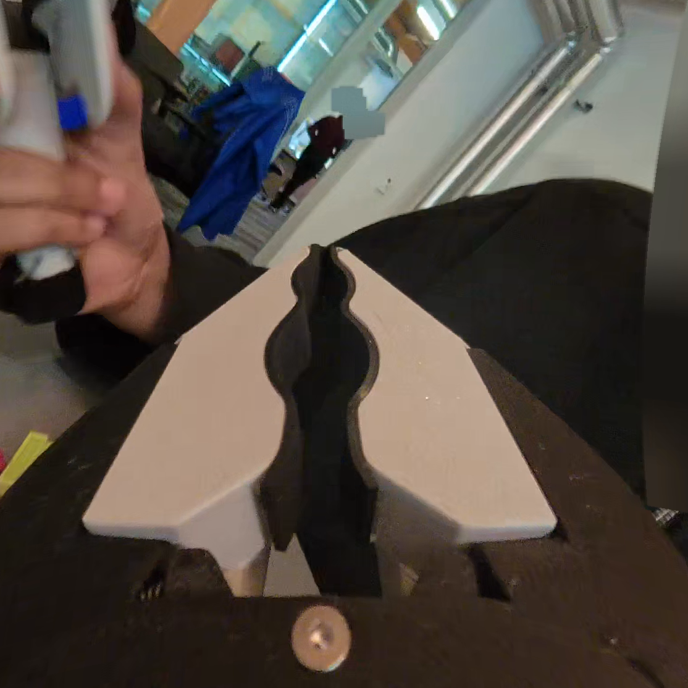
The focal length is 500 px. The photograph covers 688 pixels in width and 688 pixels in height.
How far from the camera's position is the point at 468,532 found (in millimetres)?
67

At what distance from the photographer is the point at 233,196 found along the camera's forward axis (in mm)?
2112

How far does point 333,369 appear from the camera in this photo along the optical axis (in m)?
0.370

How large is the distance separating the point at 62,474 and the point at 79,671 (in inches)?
1.14

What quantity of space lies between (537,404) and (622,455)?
0.234 m

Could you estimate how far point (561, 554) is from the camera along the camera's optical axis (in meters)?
0.065

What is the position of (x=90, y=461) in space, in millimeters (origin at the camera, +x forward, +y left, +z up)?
(74, 37, -17)

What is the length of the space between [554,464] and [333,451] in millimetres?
275

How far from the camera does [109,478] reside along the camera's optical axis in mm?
71

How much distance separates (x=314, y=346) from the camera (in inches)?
15.22

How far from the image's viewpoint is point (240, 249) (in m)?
3.679

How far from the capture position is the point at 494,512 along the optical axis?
0.069 metres

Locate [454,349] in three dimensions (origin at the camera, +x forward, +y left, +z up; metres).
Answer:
(0.096, -0.021, 0.000)

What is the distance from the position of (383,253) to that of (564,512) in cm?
35.6

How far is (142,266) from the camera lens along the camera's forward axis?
0.250 meters

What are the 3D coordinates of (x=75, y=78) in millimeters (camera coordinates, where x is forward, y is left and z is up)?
(157, 91, 90)
